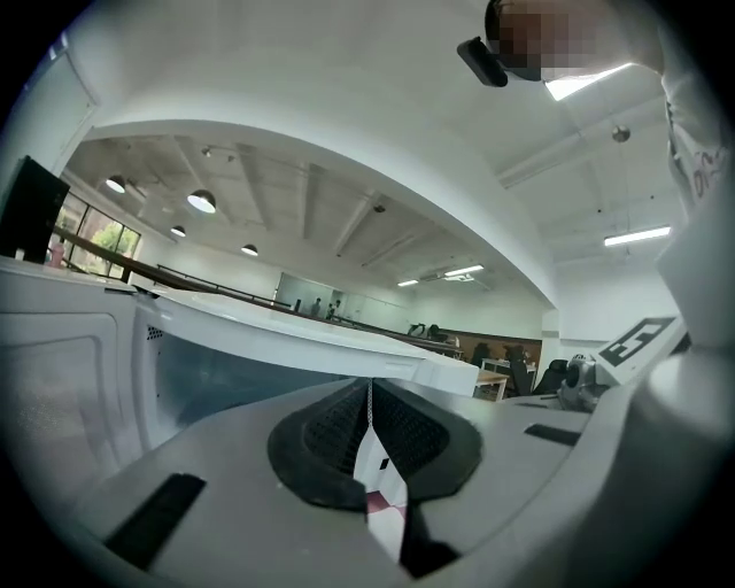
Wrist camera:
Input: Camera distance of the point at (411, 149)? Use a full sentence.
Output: The point at (411, 149) appears at a camera distance of 1.39 metres.
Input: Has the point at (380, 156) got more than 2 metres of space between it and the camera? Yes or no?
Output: No
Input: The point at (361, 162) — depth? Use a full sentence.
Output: The point at (361, 162) is at a depth of 1.15 metres.
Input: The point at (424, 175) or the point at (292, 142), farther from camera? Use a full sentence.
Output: When the point at (424, 175) and the point at (292, 142) are compared by camera distance, the farther is the point at (424, 175).
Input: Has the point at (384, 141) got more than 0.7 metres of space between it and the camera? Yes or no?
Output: Yes
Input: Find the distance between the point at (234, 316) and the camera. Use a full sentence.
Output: The distance between the lens and the point at (234, 316) is 0.14 metres.
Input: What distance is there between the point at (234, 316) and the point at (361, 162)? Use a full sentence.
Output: As the crow flies, the point at (234, 316) to the point at (361, 162) is 1.45 metres.
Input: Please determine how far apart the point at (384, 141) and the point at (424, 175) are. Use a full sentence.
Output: The vector from the point at (384, 141) to the point at (424, 175) has a length of 0.48 metres.
